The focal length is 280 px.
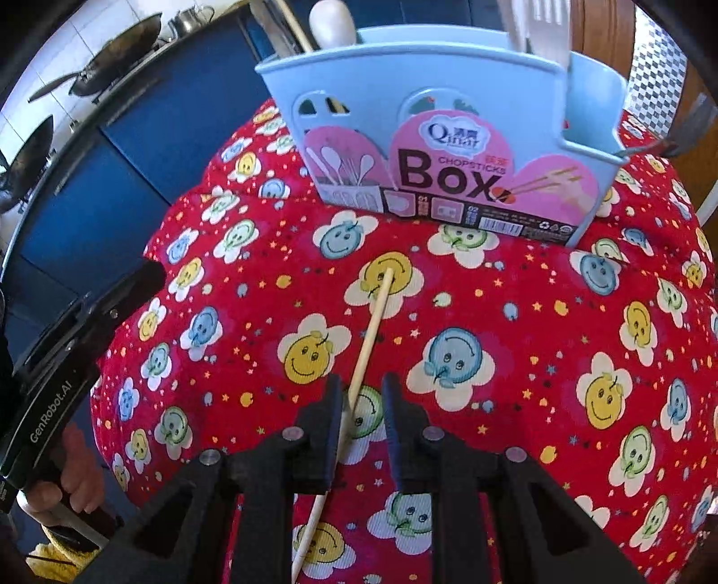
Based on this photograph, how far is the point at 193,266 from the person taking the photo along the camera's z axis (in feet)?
0.64

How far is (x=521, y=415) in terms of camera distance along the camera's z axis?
10.4cm

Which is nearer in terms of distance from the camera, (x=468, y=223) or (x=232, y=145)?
(x=468, y=223)

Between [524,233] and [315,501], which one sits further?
[524,233]

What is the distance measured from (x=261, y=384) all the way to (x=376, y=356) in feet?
0.22

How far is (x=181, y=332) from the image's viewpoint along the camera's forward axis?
172mm

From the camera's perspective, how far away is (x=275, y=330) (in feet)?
0.50

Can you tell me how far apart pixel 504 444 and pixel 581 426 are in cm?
4.3

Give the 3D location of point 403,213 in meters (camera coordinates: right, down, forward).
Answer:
(0.027, -0.061, 0.160)

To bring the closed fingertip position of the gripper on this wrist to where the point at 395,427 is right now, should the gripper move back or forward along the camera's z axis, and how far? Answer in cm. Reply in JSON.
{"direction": "back", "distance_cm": 4.4}

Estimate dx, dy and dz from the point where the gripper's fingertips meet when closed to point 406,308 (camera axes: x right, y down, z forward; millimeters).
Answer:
(23, -38, 10)

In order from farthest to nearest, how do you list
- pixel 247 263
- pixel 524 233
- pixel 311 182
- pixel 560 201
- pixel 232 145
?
pixel 232 145 > pixel 311 182 > pixel 247 263 > pixel 524 233 > pixel 560 201

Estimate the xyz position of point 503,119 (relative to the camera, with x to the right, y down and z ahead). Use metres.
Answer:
(0.059, -0.079, 0.081)

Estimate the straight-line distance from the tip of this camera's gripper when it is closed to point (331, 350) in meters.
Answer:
0.03

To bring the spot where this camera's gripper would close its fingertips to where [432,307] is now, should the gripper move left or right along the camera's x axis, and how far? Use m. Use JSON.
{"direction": "right", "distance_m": 0.036}

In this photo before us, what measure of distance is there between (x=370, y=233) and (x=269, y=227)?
0.08m

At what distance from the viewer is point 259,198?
0.21 metres

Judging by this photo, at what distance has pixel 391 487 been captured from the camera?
0.11 meters

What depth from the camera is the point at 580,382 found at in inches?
3.92

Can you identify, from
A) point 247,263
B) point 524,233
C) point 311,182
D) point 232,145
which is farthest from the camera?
point 232,145

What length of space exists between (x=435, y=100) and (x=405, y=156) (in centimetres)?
3.6

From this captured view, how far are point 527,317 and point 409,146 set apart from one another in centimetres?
10.2

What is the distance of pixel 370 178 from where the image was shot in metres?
0.14

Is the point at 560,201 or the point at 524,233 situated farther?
the point at 524,233

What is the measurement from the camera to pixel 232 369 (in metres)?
0.15

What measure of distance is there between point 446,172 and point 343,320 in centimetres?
9.4

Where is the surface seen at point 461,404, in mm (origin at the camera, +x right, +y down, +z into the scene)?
(46, 42, 114)
